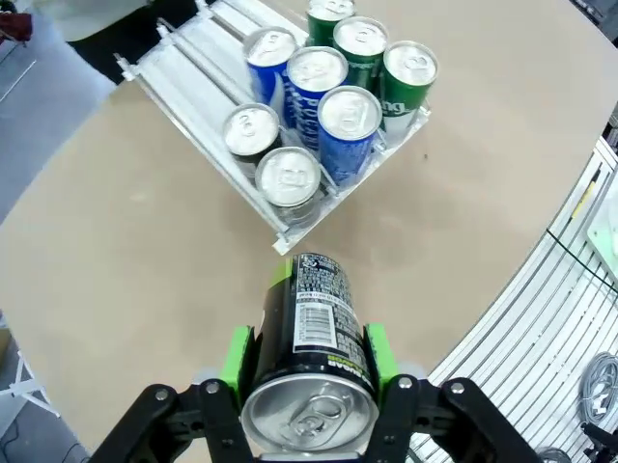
**Question:** How far off is the dark can at (315, 329) from the dispenser at (209, 58)? (Unit: meters)
**Answer:** 0.451

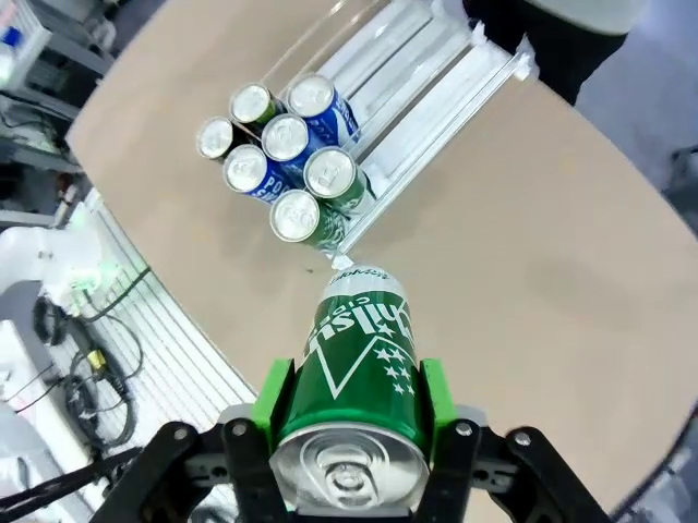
**Question:** How far off is the green-and-white can at (360, 361) from the spot at pixel (257, 224)? (Unit: meters)
**Answer:** 0.453

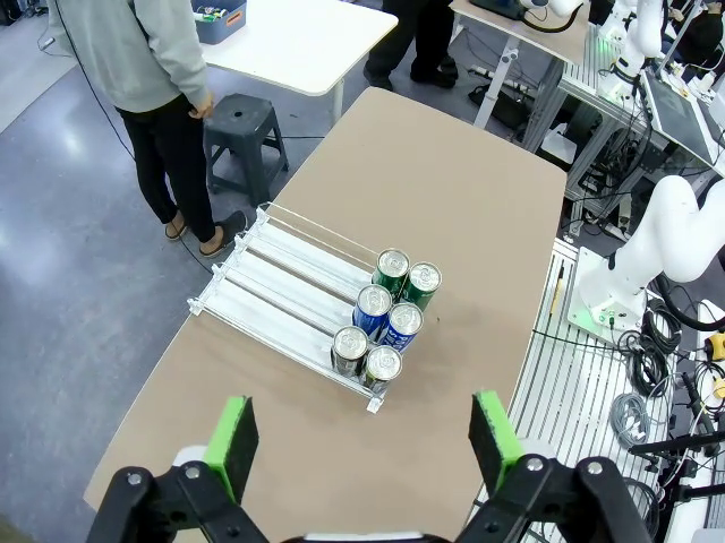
**Question:** How far off is the dispenser at (270, 284) from the spot at pixel (482, 118)? (Unit: meters)
**Answer:** 1.599

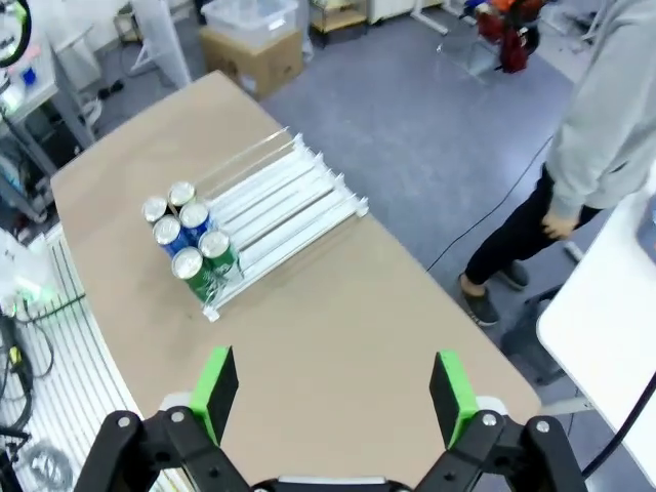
**Question:** How far off is the spot at pixel (144, 377) from the dispenser at (276, 211)? (Unit: meters)
**Answer:** 0.428

